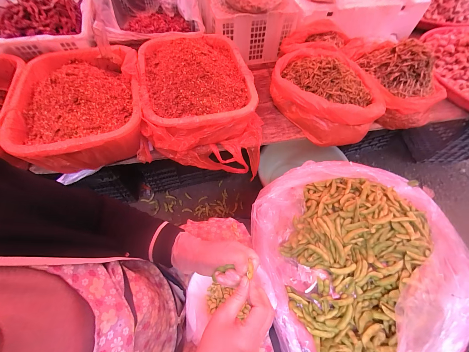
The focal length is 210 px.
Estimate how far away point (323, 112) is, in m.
0.650
